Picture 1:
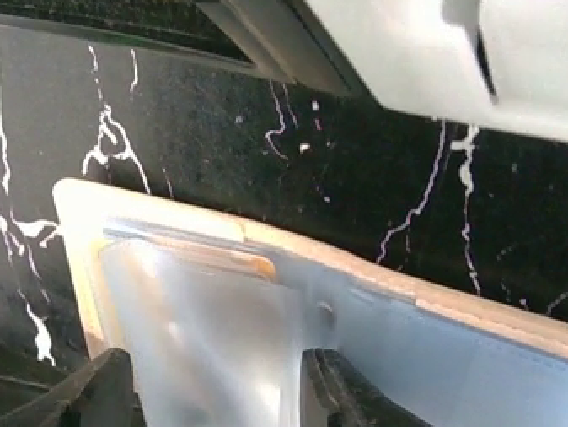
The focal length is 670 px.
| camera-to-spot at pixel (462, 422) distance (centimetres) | 13 |
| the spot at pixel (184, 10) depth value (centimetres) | 9 |
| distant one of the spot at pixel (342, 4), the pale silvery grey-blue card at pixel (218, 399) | pale silvery grey-blue card at pixel (218, 399) |
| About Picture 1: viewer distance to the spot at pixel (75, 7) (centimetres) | 11 |
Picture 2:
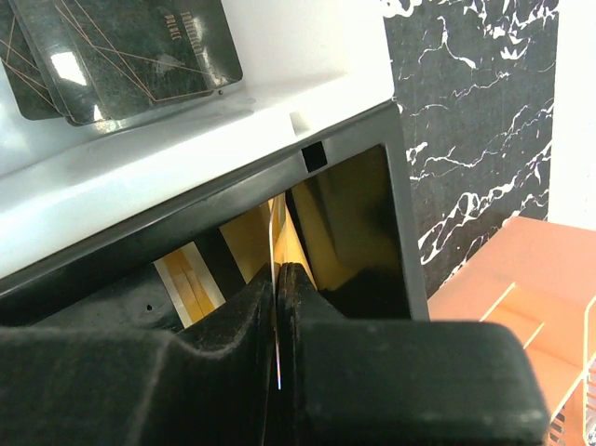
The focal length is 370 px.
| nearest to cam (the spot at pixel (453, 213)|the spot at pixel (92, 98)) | spot at pixel (92, 98) |
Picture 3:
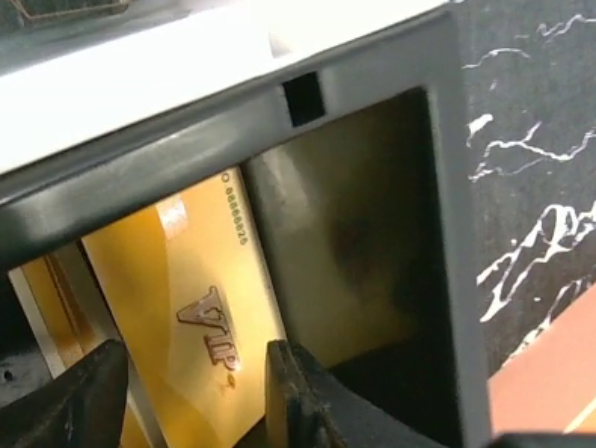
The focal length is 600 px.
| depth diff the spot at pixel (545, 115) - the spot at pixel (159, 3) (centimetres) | 13 |
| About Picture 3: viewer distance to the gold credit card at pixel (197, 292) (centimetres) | 16 |
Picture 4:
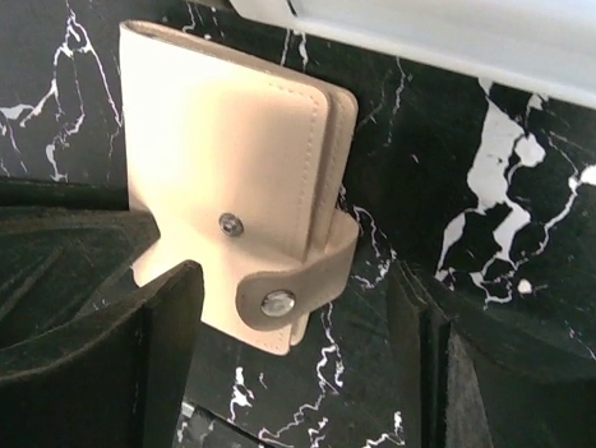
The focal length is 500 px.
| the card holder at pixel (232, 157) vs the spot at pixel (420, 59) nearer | spot at pixel (420, 59) |
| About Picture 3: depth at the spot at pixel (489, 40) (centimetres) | 23 |
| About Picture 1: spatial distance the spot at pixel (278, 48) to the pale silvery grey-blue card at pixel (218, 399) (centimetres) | 12 |
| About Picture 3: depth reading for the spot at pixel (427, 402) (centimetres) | 14 |
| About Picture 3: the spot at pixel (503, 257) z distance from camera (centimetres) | 27 |
